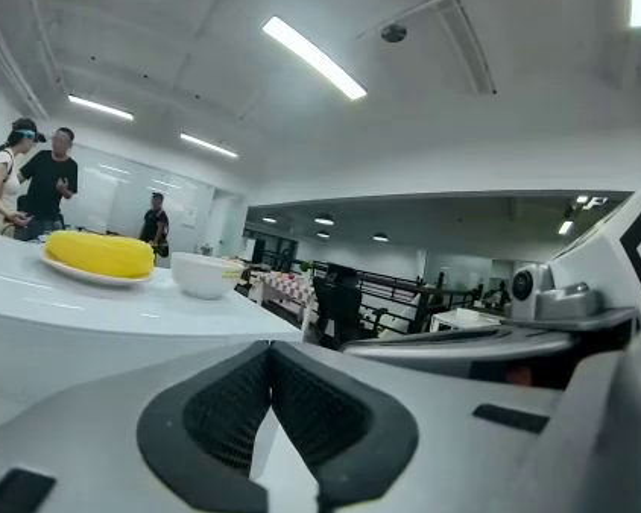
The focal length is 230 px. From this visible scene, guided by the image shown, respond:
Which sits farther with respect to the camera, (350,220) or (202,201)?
(350,220)

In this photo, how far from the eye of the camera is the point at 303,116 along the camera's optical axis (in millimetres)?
3951

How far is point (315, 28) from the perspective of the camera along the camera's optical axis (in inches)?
76.84

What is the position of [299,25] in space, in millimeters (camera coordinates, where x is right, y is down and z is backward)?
(-89, -2652, -1907)

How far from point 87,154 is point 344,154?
5209 mm

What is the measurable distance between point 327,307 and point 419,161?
2259 mm

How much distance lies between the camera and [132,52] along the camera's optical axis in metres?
2.04

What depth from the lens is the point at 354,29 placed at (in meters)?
1.93

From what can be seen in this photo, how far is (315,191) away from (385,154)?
137.8 cm

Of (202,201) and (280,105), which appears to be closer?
(280,105)

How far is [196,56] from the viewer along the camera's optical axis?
2418mm

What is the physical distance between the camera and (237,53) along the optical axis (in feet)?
7.98

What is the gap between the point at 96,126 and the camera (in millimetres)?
2912

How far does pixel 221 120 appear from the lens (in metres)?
4.15

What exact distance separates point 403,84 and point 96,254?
3.73m

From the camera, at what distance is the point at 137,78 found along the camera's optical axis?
266.1 cm

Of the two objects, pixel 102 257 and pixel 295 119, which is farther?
pixel 295 119

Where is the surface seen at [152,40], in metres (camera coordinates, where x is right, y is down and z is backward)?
(-2.303, -3.204, -1.914)

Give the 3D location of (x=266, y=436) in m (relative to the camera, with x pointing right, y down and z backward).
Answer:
(-0.054, 0.219, -0.239)

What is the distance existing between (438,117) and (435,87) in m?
0.44

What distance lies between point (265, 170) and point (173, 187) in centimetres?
219.5

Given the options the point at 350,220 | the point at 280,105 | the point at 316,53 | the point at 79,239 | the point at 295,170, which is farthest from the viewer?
the point at 350,220

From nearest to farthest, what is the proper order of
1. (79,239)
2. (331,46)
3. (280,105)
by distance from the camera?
1. (79,239)
2. (331,46)
3. (280,105)
